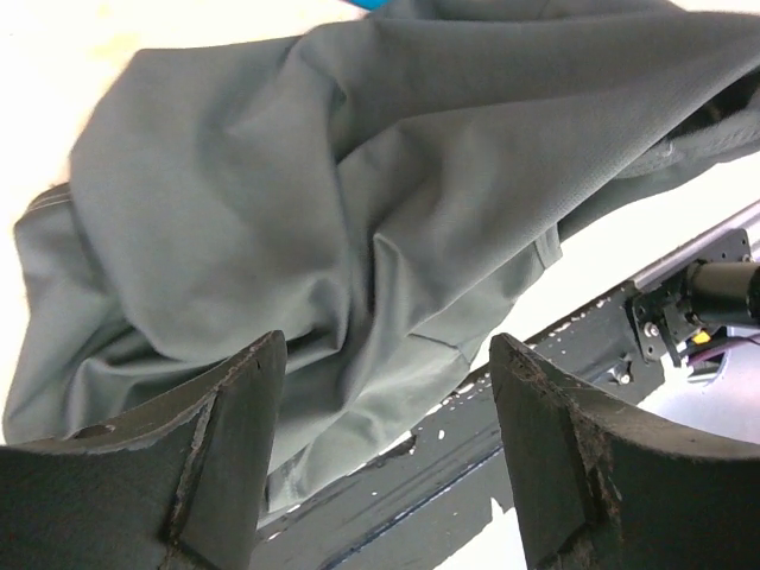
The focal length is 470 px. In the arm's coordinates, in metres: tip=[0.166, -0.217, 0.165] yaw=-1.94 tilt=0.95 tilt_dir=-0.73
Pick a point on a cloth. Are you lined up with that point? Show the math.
Cloth: pixel (358, 189)
Going straight down, the gripper lands at: (309, 322)
Error right in the image ≈ 0.027 m
Error up in the image ≈ 0.069 m
Image right, in the arm's axes = (cos(yaw), sin(yaw)) = (cos(-1.94), sin(-1.94)) = (-0.361, -0.933)
Image up, in the arm's axes = (-sin(yaw), cos(yaw)) = (0.933, -0.361)
Move = error right × image right + error up × image up = 0.027 × (-0.361, -0.933) + 0.069 × (0.933, -0.361) = (0.055, -0.050) m
Target = tip + move = (0.166, -0.217) + (0.055, -0.050) = (0.221, -0.267) m
Length of the move = √(0.055² + (-0.050)²) = 0.074 m
Lined up (within 0.02 m)? 0.074 ≥ 0.02, so no
